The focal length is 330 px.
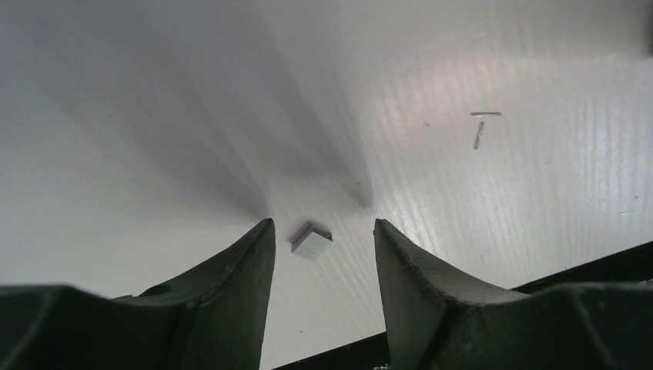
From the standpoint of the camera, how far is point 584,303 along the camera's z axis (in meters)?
0.033

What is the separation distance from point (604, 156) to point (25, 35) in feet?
0.748

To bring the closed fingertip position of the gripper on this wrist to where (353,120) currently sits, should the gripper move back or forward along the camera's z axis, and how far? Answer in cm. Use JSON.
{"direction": "back", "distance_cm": 2.0}

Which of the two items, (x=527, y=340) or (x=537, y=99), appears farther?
(x=537, y=99)

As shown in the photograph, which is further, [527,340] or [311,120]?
[311,120]

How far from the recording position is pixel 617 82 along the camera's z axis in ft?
0.425

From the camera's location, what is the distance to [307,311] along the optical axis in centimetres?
19.9

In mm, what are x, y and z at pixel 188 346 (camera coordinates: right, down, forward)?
(-24, 27, 57)

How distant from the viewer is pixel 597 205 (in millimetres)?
169

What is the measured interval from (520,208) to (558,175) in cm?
2.3

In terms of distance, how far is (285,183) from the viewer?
0.472 feet

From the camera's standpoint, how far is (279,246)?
6.53 inches

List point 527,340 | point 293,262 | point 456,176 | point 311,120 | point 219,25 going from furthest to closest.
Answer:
point 293,262 > point 456,176 > point 311,120 > point 219,25 > point 527,340

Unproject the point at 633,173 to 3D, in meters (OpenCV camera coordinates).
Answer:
(0.146, -0.007, 0.158)

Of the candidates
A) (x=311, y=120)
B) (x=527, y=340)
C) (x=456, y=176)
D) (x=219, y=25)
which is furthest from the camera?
(x=456, y=176)

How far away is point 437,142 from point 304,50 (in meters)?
0.066

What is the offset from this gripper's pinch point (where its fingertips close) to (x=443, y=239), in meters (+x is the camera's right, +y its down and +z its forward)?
(0.062, 0.010, 0.024)

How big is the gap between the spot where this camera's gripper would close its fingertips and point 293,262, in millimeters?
36

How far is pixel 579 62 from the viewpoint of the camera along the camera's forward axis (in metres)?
0.123

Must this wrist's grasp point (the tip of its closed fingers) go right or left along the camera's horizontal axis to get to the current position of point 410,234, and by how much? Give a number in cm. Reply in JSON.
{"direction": "right", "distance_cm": 4.4}

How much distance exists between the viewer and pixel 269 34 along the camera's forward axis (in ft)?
0.356

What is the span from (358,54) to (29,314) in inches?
4.27

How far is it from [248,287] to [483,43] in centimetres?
11.3

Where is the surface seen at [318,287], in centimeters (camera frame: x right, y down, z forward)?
(-0.6, 5.6, 18.8)

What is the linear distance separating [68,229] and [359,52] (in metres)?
0.147

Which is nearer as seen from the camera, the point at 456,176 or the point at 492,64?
the point at 492,64

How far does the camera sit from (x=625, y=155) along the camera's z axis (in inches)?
5.96
